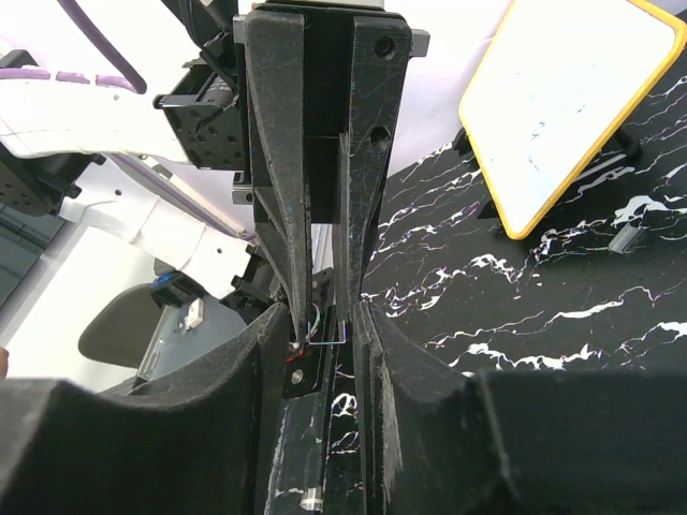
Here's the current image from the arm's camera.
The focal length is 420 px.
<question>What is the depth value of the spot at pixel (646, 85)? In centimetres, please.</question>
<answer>29.4 centimetres.</answer>
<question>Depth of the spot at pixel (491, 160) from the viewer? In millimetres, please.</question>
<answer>491 millimetres.</answer>
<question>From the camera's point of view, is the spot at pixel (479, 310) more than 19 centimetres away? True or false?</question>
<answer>True.</answer>
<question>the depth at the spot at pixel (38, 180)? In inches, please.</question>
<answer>15.1 inches.</answer>
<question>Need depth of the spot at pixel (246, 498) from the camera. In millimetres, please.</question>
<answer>83 millimetres.</answer>
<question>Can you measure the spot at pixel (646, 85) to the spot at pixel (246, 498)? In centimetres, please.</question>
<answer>35.8 centimetres.</answer>
